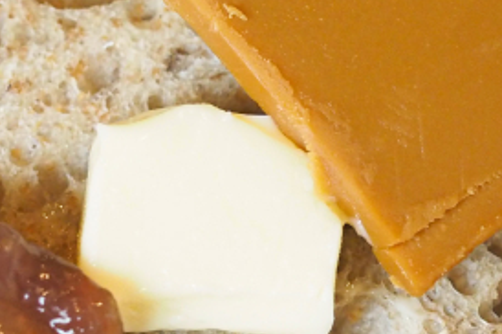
the slice of butter @ 209,226 how wide
In cm, please.
2.3 centimeters
Find the distance between the slice of butter @ 209,226 and the camera. In cm, please.
10.0 centimeters
